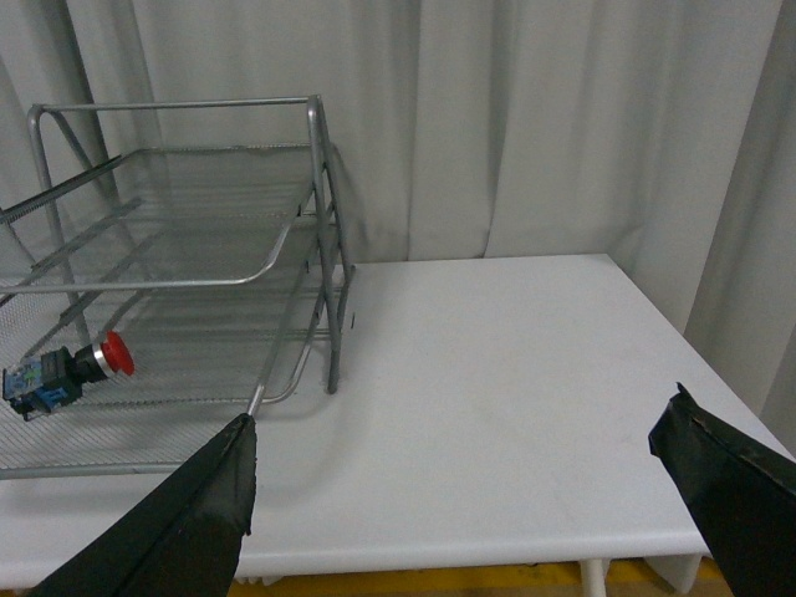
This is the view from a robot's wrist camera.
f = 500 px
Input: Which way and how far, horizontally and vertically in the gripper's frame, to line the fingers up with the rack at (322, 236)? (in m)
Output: Left: 0.087 m, then down: 0.125 m.
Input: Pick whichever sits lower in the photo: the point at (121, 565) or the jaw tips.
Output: The point at (121, 565).
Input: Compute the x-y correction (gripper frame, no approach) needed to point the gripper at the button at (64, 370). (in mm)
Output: Left: 261 mm, then down: 158 mm.
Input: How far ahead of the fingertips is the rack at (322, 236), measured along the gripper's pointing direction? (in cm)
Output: 40.0 cm.
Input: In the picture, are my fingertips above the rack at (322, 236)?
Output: No.
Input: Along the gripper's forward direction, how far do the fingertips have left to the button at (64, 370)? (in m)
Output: 0.218 m.
